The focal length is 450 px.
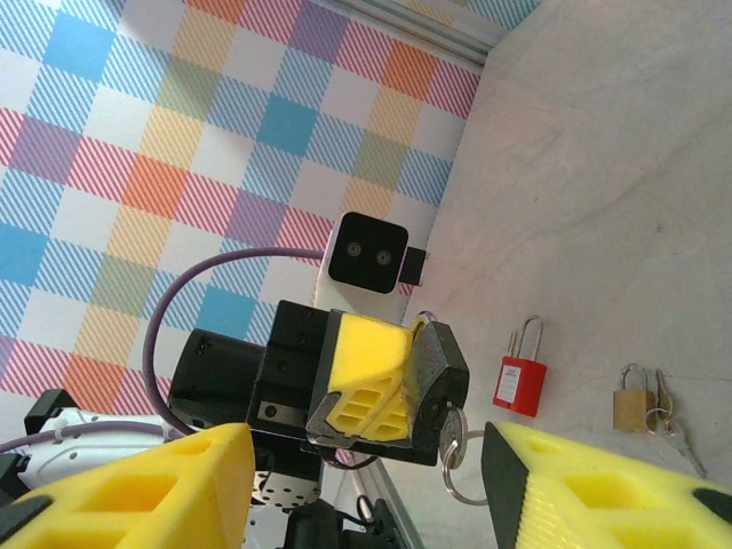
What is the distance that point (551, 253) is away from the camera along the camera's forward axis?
423mm

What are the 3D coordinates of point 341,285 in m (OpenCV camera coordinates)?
(-0.011, 0.005, 0.257)

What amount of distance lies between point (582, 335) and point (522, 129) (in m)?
0.32

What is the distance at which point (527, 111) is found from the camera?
56.7 cm

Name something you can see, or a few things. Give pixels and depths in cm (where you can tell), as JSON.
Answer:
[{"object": "dark padlock", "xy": [444, 364], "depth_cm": 13.1}, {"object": "key ring", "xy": [461, 480]}, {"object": "red padlock", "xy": [520, 383], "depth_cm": 37.4}, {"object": "table", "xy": [595, 172], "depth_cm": 39.8}, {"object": "brass padlock", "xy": [633, 410], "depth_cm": 27.4}]

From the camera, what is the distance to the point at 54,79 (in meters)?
0.72

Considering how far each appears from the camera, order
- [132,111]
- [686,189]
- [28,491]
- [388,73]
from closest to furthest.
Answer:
1. [686,189]
2. [28,491]
3. [132,111]
4. [388,73]

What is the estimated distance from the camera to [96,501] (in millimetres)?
64

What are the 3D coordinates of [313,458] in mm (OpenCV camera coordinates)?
(-34, 133, 328)

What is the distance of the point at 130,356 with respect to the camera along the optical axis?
2.488 feet

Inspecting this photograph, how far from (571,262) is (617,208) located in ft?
0.19

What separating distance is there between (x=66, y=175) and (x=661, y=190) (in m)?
0.81

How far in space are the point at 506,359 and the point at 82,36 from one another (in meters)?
0.81

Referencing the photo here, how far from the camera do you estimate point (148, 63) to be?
743 mm

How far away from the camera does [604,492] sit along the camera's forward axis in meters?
0.07

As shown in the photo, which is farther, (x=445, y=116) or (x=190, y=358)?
(x=445, y=116)

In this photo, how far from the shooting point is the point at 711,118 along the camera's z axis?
29.6 cm

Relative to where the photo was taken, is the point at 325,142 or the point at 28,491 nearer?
the point at 28,491
